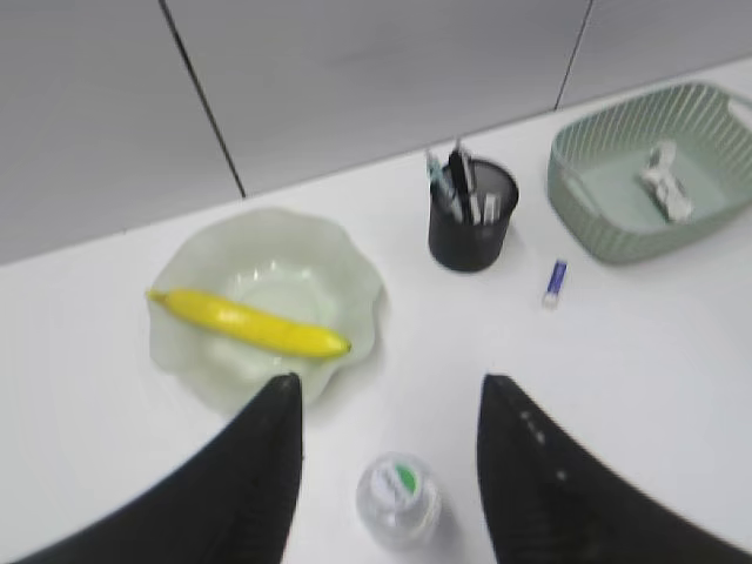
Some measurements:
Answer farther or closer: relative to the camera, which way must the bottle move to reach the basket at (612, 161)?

farther

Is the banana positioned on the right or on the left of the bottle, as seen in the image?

left

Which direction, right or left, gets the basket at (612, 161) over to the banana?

left

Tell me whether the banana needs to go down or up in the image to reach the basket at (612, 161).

up

